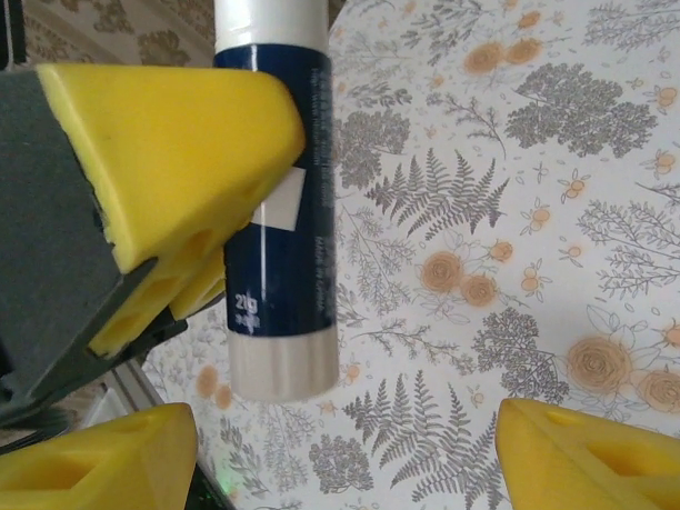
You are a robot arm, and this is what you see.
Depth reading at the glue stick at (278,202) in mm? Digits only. 84
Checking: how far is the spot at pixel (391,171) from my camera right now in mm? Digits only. 483
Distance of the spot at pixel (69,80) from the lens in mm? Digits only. 66
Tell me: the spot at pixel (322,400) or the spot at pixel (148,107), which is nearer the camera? spot at pixel (148,107)
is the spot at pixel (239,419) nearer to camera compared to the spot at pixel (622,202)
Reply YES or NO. NO
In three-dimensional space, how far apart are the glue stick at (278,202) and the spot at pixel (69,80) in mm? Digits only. 38
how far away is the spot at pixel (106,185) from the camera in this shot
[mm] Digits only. 66
